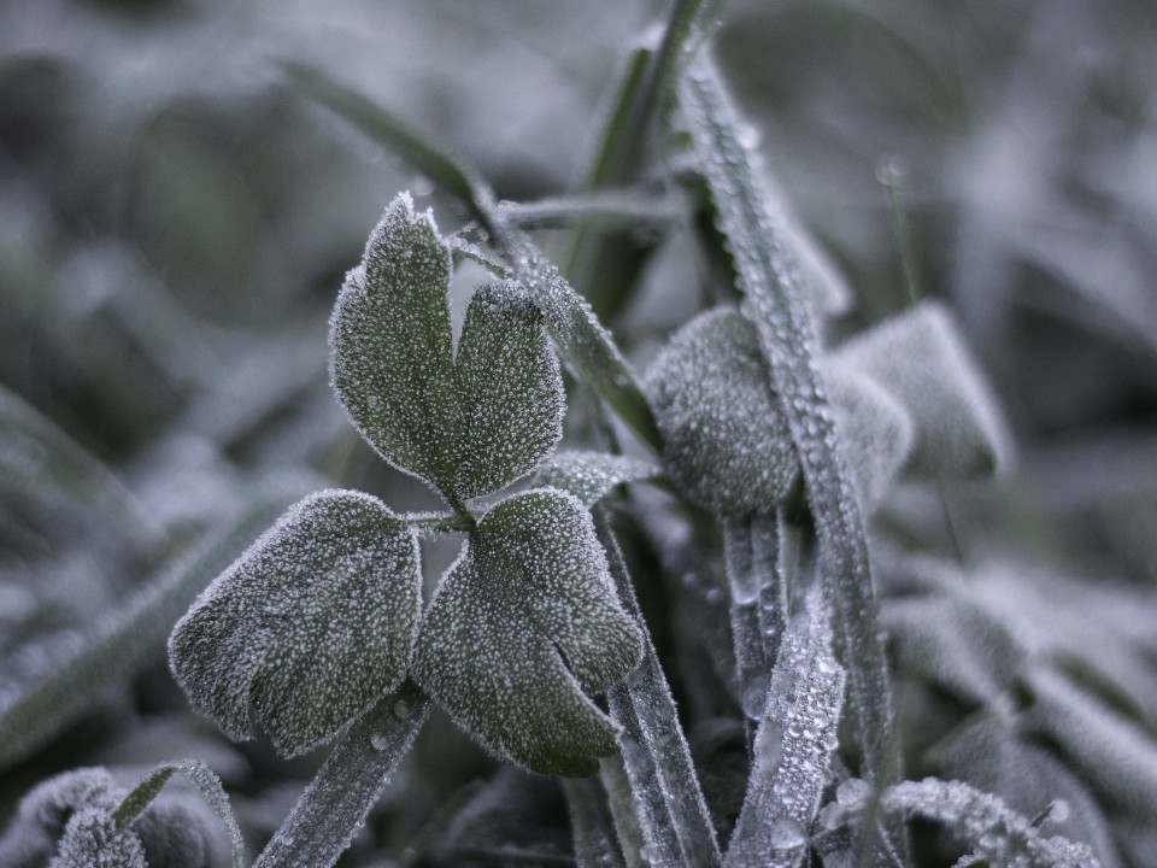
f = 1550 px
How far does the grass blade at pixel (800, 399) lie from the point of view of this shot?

Somewhere near 4.5 inches.

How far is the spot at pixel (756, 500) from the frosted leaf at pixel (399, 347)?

1.1 inches or so.

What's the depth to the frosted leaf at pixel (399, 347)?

Maybe 4.1 inches.

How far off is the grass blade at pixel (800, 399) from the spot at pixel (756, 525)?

0.4 inches

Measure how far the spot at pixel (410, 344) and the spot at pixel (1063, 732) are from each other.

The distance is about 2.5 inches.

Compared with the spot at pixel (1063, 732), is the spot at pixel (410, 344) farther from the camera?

No

